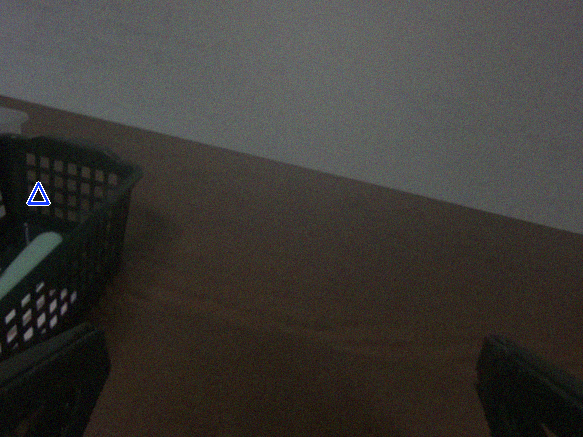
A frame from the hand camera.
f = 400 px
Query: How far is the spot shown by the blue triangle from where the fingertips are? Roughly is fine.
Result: 13 inches
